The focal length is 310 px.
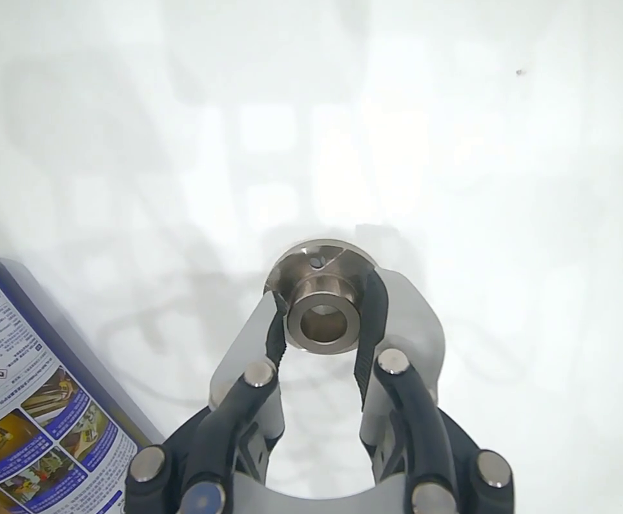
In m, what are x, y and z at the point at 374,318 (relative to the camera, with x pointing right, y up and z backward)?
(0.019, -0.020, -0.097)

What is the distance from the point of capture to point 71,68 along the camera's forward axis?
116mm

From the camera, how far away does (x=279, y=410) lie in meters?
0.084

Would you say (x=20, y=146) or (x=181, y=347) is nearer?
(x=20, y=146)

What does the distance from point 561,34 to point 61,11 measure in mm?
169

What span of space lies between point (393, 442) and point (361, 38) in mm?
121

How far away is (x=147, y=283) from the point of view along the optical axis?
0.498 feet

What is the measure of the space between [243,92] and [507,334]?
0.156m

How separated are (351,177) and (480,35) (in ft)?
0.207

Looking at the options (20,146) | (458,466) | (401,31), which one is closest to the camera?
(458,466)

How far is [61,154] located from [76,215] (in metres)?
0.026

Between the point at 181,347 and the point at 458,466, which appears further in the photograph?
the point at 181,347

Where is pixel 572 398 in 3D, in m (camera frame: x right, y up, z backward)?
(0.146, -0.080, -0.157)

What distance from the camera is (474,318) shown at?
0.467 feet

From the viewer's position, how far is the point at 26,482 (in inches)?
5.19

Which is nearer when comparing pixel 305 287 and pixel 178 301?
pixel 305 287

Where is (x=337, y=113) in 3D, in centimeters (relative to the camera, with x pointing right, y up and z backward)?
(0.9, 5.0, -11.4)

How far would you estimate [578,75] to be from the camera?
99 mm

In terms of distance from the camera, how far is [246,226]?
13.5 centimetres

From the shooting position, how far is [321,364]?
0.163 meters

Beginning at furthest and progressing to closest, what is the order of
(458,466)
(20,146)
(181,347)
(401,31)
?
(181,347)
(20,146)
(401,31)
(458,466)

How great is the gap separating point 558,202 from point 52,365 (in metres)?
0.239

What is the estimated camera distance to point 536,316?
0.456 ft
